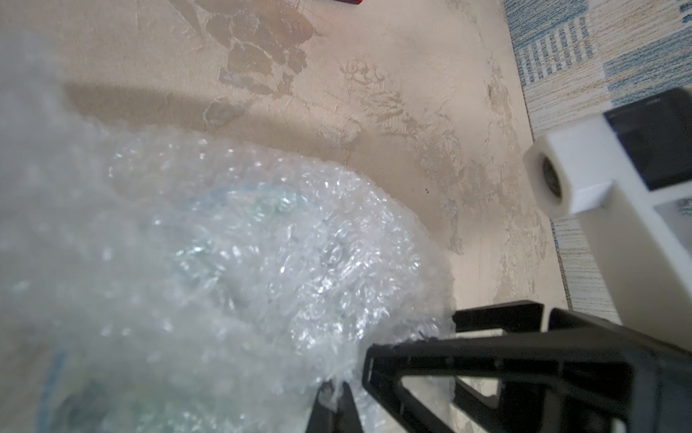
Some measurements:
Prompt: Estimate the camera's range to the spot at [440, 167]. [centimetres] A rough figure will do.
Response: 29cm.

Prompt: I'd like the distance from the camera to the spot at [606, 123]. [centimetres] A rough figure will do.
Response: 10cm.

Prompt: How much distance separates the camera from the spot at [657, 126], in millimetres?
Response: 97mm.

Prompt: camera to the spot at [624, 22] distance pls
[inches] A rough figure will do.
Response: 18in.

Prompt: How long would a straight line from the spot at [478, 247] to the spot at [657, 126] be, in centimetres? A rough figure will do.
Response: 24cm.

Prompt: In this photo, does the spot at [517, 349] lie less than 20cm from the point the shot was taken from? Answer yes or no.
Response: Yes.

